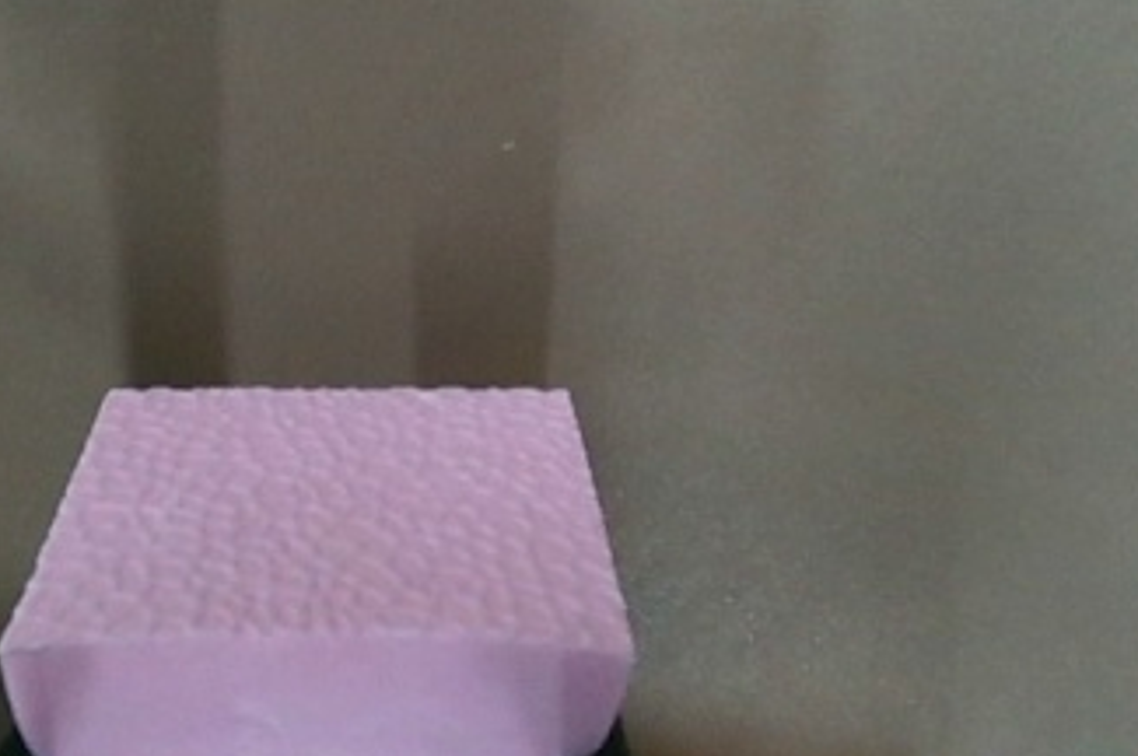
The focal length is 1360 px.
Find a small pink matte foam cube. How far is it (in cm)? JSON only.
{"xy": [313, 649], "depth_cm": 13.8}
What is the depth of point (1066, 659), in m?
0.201
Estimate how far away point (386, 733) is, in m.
0.140
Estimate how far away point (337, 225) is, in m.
0.197
